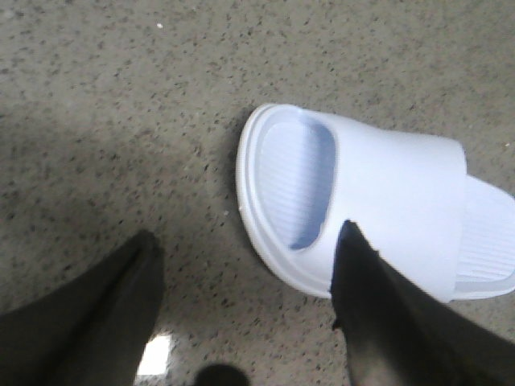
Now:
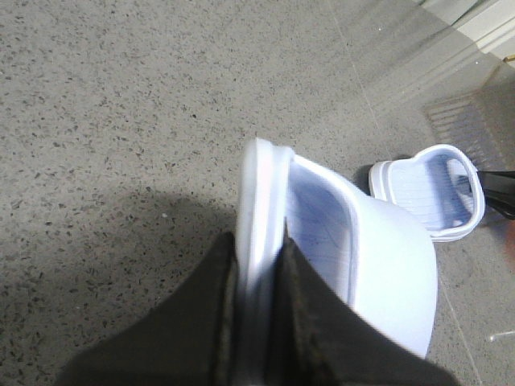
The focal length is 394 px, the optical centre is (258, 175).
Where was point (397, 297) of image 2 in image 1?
out of view
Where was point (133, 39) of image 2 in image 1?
[436, 52]
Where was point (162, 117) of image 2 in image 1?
[448, 124]
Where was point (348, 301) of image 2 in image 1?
out of view
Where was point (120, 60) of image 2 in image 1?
[426, 71]
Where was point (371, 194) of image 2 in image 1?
out of view
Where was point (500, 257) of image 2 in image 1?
out of view
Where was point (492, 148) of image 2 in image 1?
out of view
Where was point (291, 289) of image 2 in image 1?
on the gripper
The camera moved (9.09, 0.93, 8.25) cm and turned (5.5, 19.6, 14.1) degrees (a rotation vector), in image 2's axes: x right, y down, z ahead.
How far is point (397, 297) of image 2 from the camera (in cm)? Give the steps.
Match in image 1: out of view, so can't triangulate
Estimated depth: about 15.4 cm
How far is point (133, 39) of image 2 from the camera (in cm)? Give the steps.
Match in image 1: (436, 52)
Lens distortion: small
With the camera's turn undone = (436, 52) rotated by (-5.5, -19.6, -14.1) degrees = (263, 80)
Shift in x = 263 - 133 = 130 px
Pixels from centre = 263 - 258 = 5 px
Depth = (focal length * move right - pixels from centre * move ahead) / shift = (394 * 9.09 - 5 * 8.25) / 130 = (3581.46 - 41.25) / 130 = 3540.21 / 130 = 27.2 cm
